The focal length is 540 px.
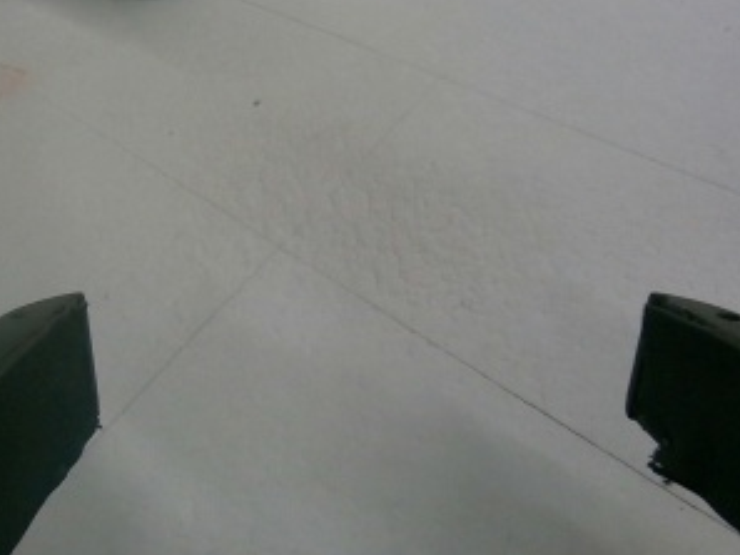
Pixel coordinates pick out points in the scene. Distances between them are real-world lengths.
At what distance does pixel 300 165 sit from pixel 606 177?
0.323 feet

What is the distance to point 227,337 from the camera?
15.2 centimetres

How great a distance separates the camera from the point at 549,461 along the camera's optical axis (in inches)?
5.31

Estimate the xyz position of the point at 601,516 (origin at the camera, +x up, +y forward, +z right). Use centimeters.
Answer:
(-5.4, 12.9, 5.2)

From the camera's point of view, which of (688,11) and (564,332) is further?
(688,11)

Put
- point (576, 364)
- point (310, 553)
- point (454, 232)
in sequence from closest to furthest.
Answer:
1. point (310, 553)
2. point (576, 364)
3. point (454, 232)

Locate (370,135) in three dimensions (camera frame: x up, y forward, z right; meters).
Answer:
(0.050, 0.191, -0.001)

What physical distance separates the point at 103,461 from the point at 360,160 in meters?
0.121

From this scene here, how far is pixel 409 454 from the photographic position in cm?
13.6

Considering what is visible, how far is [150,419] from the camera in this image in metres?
0.140

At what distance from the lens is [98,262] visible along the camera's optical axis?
16.6 centimetres

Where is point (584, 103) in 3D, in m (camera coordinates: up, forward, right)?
(0.061, 0.196, 0.073)

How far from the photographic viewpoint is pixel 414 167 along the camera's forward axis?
0.601 feet

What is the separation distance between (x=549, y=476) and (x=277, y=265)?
92 mm

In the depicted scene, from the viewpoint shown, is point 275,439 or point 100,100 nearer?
point 275,439

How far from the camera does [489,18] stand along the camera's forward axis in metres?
0.223

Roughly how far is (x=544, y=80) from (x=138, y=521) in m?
0.193

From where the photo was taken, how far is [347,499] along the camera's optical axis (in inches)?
5.14

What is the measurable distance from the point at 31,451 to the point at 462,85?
0.183m

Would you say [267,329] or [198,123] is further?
[198,123]

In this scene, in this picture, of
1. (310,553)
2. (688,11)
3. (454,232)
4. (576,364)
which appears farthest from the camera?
(688,11)

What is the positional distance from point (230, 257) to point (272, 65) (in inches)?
3.59

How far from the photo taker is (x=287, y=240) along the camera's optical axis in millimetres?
169
